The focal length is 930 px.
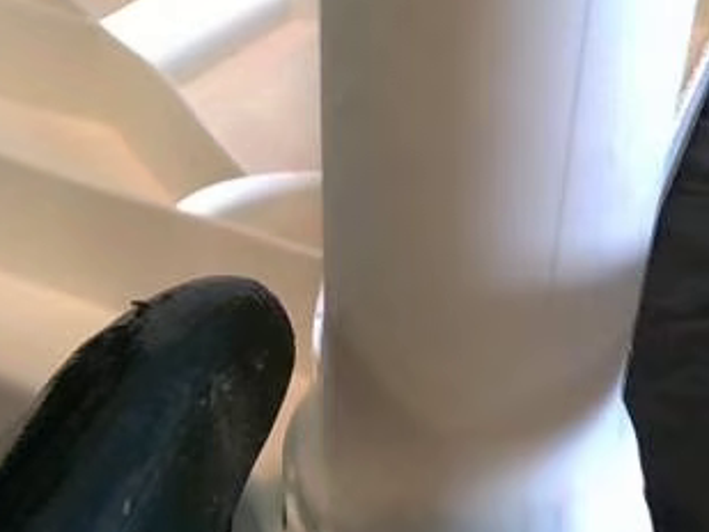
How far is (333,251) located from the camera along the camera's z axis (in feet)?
0.308

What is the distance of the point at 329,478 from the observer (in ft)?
0.338

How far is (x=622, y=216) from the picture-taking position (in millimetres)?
83

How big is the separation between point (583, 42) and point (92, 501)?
1.95 inches

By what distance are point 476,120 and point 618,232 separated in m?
0.019

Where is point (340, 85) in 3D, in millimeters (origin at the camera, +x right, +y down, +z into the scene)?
(-1, -16, 82)

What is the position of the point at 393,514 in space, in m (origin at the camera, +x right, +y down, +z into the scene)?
(0.004, 0.026, 0.099)

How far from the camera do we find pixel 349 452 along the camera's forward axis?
0.329 feet

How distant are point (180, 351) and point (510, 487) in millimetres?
38

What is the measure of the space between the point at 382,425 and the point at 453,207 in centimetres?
2.8

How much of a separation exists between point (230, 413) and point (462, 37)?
0.038 meters

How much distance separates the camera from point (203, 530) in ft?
0.261

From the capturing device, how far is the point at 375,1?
75 millimetres

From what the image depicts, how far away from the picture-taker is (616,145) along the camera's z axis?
0.078 m

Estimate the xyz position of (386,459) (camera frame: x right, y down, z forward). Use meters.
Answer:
(0.004, 0.020, 0.098)

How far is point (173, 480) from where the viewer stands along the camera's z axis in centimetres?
7.3

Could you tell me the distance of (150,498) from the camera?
70 millimetres
